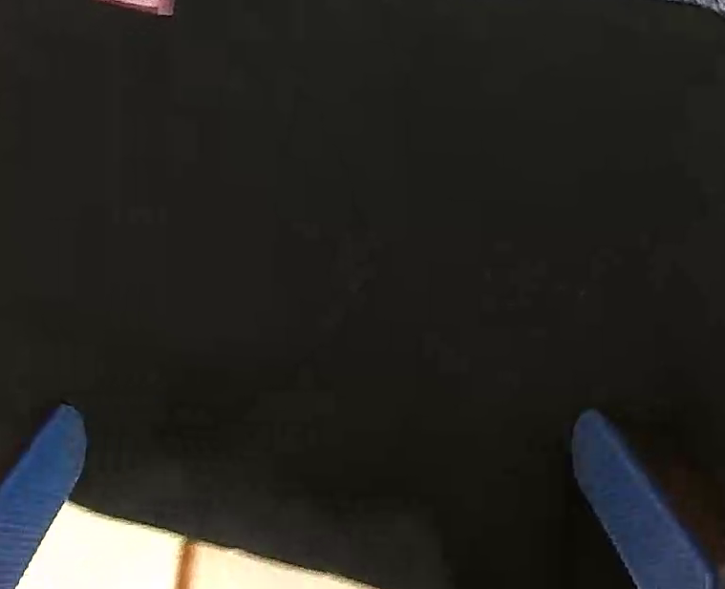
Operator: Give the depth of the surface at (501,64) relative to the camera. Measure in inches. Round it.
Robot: Roughly 6 in.
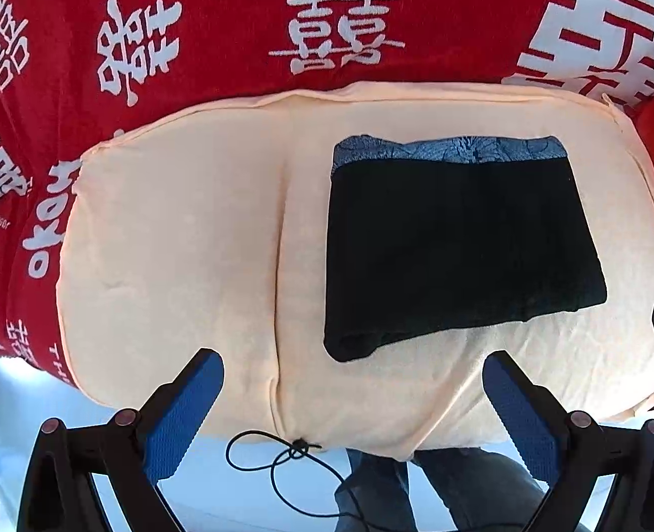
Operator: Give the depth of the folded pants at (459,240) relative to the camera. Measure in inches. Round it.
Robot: Roughly 10 in.
